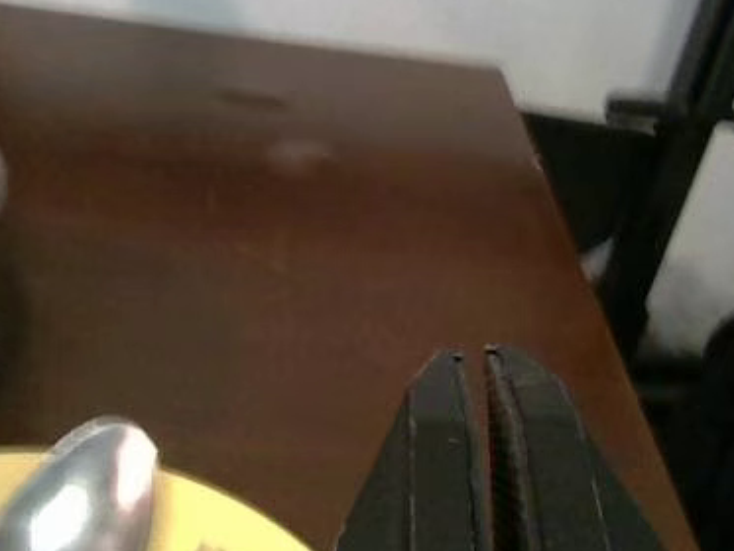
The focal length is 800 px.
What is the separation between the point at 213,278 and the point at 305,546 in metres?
0.138

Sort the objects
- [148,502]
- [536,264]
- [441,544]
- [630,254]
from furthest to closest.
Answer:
[630,254]
[536,264]
[148,502]
[441,544]

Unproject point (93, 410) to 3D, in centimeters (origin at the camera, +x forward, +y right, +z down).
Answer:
(26.7, -9.1, 4.5)

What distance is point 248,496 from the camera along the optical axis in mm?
246

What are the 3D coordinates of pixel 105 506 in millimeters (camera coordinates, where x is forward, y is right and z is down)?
(208, -68, 60)

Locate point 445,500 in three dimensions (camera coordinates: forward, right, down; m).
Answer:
(0.076, 0.008, 0.021)

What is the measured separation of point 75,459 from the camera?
216 millimetres

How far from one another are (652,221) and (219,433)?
0.837m

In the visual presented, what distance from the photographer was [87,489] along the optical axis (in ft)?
0.688

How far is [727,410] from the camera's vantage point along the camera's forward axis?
0.992m

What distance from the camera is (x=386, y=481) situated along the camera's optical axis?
81 millimetres

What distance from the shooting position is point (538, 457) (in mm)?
80

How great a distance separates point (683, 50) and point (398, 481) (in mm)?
968

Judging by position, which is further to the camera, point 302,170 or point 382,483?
point 302,170

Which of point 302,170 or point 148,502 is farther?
point 302,170

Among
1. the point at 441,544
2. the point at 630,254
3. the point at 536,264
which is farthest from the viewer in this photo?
the point at 630,254

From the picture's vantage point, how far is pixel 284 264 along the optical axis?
352 mm

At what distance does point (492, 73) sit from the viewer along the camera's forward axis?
58.4cm

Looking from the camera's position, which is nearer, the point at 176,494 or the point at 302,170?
the point at 176,494

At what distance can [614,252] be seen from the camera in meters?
1.038

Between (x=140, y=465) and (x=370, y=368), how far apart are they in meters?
0.106
